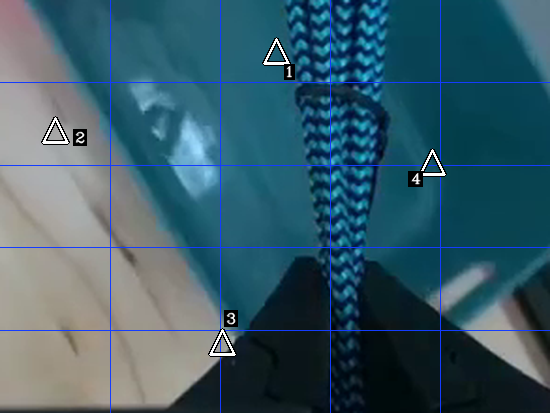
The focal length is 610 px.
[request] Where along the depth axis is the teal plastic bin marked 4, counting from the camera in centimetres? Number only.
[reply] 26.9
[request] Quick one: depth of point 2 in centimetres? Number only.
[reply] 24.9
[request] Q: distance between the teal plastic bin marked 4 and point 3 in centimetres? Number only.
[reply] 12.0
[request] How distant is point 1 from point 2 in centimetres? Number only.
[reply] 10.1
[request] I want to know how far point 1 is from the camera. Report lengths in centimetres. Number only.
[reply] 27.1
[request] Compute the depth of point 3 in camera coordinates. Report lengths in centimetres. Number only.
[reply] 25.9
